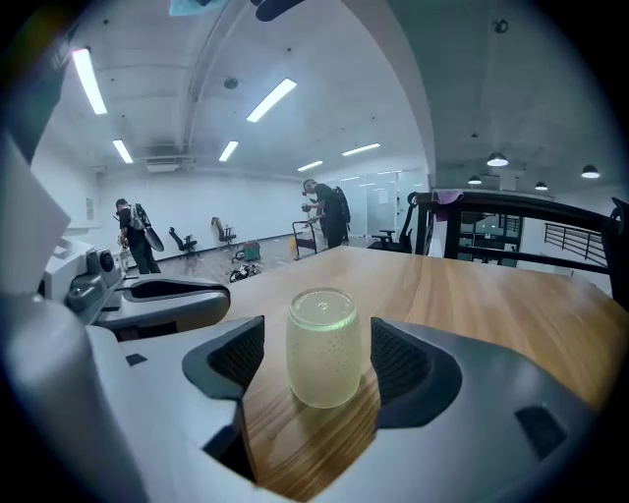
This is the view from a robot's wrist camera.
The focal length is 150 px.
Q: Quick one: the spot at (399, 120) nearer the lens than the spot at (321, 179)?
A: Yes
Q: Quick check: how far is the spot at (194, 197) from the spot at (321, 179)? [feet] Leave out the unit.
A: 16.0
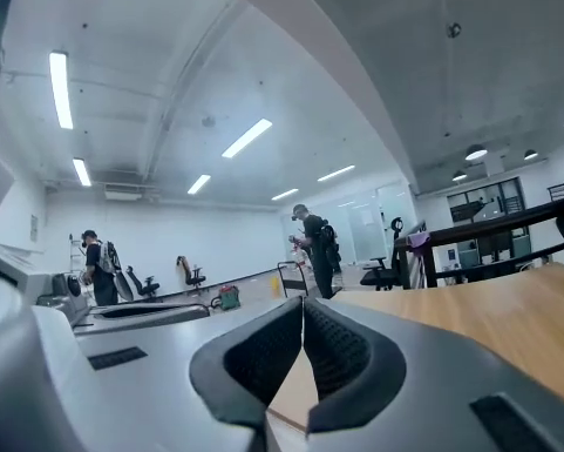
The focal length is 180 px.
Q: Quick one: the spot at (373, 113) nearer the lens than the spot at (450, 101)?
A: Yes
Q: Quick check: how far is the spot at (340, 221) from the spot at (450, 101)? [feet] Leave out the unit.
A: 15.0
